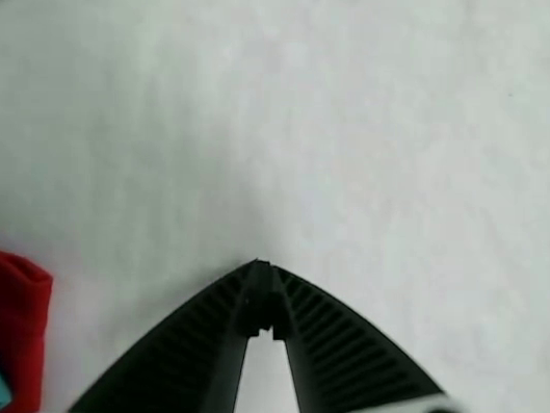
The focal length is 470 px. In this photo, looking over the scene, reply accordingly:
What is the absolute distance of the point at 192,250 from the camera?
0.151m

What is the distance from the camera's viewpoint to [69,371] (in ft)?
0.522

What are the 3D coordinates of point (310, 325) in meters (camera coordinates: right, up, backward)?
(0.008, -0.027, -0.106)

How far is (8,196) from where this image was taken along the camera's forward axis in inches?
5.90

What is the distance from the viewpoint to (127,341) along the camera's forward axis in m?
0.157

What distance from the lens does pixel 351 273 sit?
5.92 inches

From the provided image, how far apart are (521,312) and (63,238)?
0.148 meters

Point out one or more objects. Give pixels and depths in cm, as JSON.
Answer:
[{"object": "red shirt", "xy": [6, 343], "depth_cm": 14.7}]

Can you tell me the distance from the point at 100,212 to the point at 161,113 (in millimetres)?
36

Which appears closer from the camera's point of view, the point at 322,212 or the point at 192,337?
the point at 192,337

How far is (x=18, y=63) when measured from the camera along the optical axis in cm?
14.2

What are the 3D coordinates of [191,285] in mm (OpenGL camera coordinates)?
(-27, -26, -153)

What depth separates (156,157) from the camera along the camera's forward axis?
145mm

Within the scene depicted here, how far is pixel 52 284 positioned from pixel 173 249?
0.132 feet

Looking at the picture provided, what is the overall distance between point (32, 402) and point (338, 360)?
11.1 centimetres

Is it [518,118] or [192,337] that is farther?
[518,118]

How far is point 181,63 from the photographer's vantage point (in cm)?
14.1
